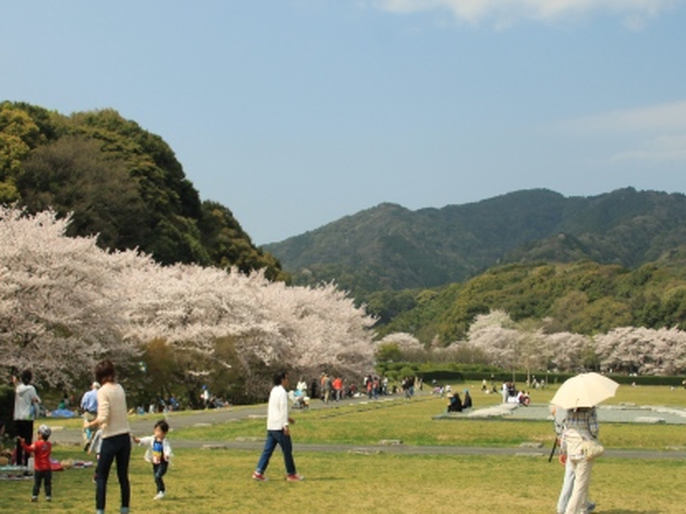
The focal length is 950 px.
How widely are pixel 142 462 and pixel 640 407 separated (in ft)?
104

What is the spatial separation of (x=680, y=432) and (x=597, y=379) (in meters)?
18.0

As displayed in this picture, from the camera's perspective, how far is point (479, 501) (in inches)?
488

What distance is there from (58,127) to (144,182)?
6723mm

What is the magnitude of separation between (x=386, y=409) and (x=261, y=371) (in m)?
11.1

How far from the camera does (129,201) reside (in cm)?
5814

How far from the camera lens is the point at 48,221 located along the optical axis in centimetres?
3485

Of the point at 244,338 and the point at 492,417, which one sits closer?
the point at 492,417

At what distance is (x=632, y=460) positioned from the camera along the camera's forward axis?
18776 mm

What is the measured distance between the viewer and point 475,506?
11924mm

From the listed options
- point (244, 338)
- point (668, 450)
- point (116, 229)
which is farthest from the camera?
point (116, 229)

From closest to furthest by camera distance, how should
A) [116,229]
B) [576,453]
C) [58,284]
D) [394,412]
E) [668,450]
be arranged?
[576,453]
[668,450]
[58,284]
[394,412]
[116,229]

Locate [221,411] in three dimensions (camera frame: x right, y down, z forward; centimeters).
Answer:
(-476, 605, 3701)

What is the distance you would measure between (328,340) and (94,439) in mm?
42483

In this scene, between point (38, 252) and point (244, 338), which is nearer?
point (38, 252)

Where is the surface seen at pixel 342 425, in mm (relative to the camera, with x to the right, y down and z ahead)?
(-25, 5095, 28397)

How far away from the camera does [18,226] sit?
3327 centimetres

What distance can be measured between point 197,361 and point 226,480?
2999 centimetres

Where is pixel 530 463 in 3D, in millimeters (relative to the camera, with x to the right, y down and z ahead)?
(3534, 3908, 17764)

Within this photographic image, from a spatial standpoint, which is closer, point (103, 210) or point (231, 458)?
point (231, 458)

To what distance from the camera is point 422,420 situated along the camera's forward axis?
31852 mm

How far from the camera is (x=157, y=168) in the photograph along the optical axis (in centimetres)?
6576

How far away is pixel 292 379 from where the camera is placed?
5666cm
